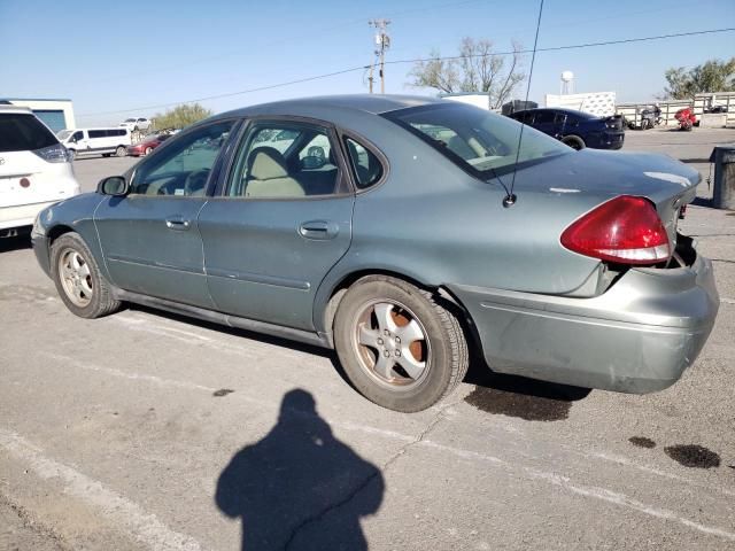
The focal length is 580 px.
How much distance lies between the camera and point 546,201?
8.11 ft

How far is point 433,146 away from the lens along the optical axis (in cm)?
289

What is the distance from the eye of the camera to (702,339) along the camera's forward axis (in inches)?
95.3

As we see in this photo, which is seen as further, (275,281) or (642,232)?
(275,281)

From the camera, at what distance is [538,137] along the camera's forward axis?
365 centimetres

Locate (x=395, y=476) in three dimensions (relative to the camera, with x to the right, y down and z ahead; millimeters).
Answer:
(122, 875, 2539)

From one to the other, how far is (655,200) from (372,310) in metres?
1.42

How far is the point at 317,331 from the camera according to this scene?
328cm

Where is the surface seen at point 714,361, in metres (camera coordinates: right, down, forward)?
(2.08, 0.51, 3.50)

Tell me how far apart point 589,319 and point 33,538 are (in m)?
2.36

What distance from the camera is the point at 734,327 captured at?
156 inches

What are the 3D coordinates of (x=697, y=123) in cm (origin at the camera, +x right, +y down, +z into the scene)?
(1884, -868, 3338)

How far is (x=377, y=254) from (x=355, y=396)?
2.96ft

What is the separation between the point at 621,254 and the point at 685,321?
367 mm

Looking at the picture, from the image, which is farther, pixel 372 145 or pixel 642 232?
pixel 372 145

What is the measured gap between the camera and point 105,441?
297cm

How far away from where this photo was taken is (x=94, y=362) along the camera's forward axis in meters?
3.99

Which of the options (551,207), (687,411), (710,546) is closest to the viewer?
(710,546)

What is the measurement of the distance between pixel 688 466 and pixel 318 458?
1617 mm

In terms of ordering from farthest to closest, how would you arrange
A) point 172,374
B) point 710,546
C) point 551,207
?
point 172,374
point 551,207
point 710,546

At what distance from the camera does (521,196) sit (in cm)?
254

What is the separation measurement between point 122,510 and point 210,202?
183 centimetres

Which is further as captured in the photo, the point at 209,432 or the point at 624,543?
the point at 209,432
